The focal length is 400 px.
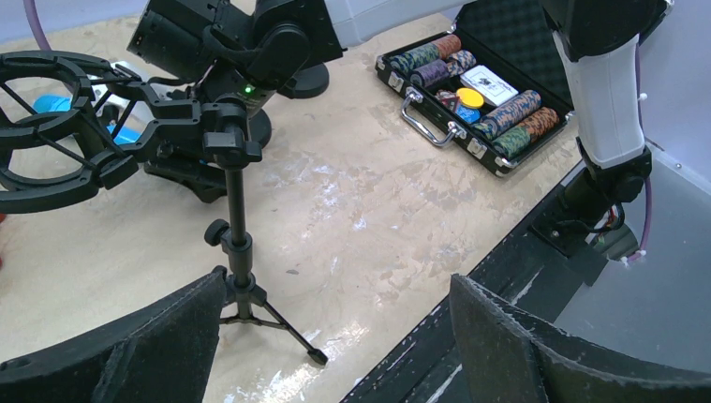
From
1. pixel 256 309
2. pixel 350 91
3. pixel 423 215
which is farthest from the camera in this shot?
pixel 350 91

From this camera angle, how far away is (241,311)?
390 mm

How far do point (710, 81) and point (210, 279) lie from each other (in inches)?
33.55

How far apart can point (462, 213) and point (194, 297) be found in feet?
1.647

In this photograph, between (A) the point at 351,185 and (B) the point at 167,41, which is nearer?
(B) the point at 167,41

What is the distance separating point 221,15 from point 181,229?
25.7 cm

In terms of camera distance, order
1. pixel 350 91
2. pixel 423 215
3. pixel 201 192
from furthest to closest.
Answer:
pixel 350 91 → pixel 423 215 → pixel 201 192

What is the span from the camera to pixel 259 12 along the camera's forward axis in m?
0.315

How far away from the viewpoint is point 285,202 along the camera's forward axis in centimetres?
52.9

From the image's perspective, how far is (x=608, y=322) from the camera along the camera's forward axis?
50.2 centimetres

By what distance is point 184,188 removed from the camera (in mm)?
512

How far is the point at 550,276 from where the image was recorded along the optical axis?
52.8cm

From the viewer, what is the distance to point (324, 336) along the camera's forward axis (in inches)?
17.04

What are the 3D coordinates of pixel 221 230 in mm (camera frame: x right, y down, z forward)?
(-102, 22, 305)

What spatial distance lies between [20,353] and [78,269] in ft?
0.299

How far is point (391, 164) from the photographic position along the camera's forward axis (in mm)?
607

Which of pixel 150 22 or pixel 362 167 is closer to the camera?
pixel 150 22

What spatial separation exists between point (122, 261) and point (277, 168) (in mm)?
222

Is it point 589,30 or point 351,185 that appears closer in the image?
point 589,30

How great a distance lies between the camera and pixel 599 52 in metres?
0.351

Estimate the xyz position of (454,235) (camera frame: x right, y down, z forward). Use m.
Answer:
(0.135, 0.047, 0.548)

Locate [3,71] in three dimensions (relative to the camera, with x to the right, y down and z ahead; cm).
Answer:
(-15.7, -5.8, 18.1)

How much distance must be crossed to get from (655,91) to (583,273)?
0.414 meters
